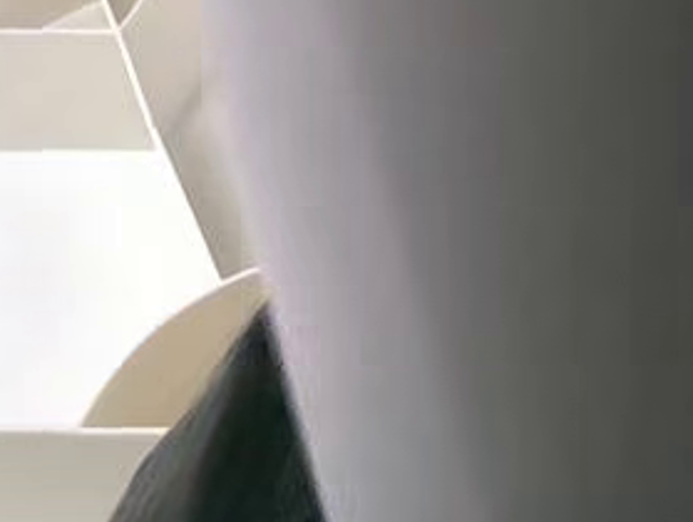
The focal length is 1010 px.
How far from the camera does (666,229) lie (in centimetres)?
4.9

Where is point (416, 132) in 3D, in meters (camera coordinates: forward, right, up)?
(0.051, 0.004, 0.007)

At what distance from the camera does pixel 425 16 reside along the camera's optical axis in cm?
4.8

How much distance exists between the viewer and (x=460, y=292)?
0.06 metres

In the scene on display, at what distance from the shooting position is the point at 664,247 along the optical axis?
0.162 feet

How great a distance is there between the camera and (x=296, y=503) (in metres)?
0.06

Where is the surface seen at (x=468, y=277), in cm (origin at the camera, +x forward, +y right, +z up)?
(5.4, 0.7, -0.1)

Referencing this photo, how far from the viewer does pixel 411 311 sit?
57 millimetres

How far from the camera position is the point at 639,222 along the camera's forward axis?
0.160 feet

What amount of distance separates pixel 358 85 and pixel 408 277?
0.01 metres

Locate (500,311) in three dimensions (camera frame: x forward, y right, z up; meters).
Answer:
(0.054, 0.008, -0.003)

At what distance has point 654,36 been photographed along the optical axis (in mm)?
44

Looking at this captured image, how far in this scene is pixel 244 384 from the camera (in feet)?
0.23
